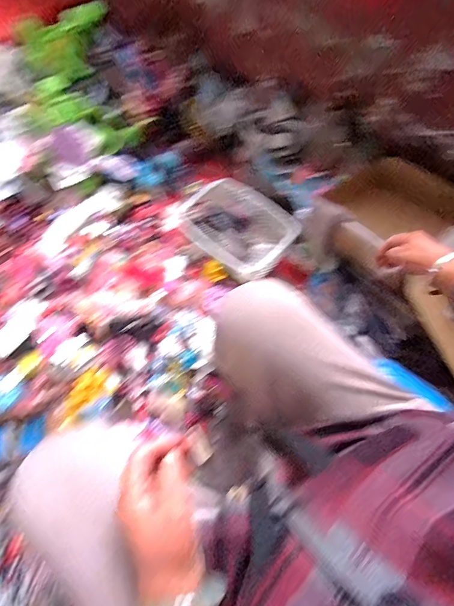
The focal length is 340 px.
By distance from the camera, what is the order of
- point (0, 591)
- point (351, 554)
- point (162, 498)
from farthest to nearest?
point (0, 591) > point (162, 498) > point (351, 554)

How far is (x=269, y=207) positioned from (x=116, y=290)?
0.469 meters

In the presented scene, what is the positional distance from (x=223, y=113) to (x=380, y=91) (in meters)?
0.481

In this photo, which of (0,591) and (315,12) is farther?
(315,12)

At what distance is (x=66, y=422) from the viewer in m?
0.705

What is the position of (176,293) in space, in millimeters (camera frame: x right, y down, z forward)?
(-128, -25, 872)

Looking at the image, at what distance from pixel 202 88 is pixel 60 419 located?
1.050 m

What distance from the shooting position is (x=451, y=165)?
1.052 m

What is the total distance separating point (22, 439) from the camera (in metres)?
0.709

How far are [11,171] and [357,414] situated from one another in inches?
41.25

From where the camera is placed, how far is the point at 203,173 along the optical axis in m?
1.154

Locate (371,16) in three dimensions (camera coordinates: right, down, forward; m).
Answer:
(0.364, -0.721, 0.862)

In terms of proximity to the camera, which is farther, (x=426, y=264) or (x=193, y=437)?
(x=193, y=437)

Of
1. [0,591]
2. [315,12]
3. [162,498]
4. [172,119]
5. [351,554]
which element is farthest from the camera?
[172,119]

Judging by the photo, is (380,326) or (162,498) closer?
(162,498)

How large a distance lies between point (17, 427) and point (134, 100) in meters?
0.977

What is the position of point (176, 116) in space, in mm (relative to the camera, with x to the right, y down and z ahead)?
(-166, -616, 1134)

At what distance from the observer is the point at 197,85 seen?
3.612 ft

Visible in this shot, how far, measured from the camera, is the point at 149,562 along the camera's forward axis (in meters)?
0.263

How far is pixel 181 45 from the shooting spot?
3.715 feet

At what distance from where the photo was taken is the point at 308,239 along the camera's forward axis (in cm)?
89.0

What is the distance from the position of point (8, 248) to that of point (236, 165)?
27.40 inches

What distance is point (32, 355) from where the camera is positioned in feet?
2.802
